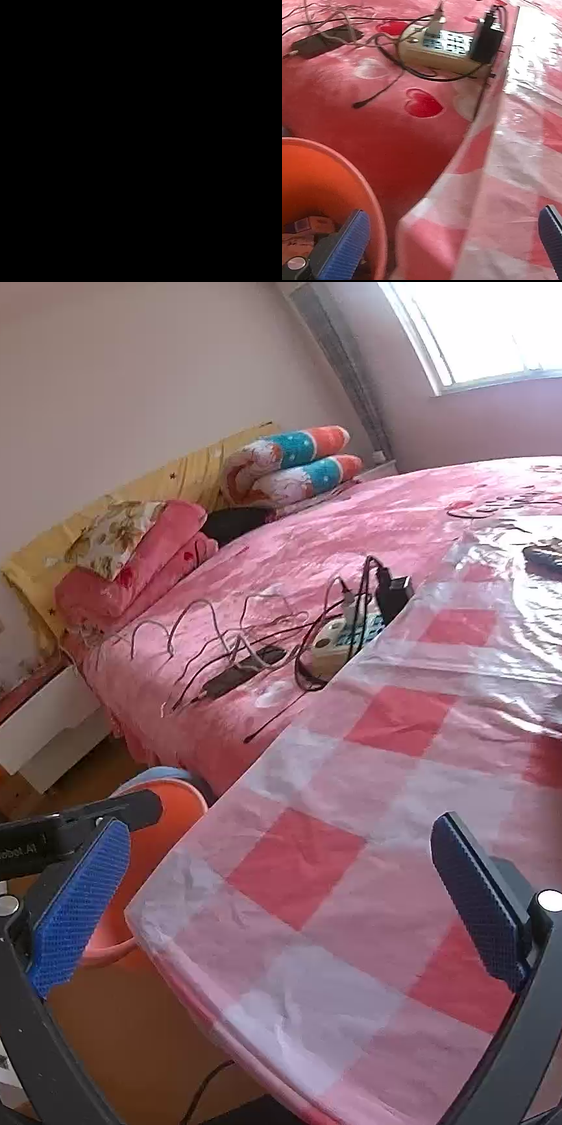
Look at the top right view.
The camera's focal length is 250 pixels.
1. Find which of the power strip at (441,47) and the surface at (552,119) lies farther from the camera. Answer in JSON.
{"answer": "power strip at (441,47)"}
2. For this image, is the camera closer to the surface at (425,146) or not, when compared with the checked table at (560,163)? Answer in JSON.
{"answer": false}
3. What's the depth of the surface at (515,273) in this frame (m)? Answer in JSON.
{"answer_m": 0.133}
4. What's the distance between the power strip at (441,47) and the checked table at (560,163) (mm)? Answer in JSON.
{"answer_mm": 294}
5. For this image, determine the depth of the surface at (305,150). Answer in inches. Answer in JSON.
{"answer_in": 9.7}
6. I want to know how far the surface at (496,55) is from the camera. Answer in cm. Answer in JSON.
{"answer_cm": 38.8}
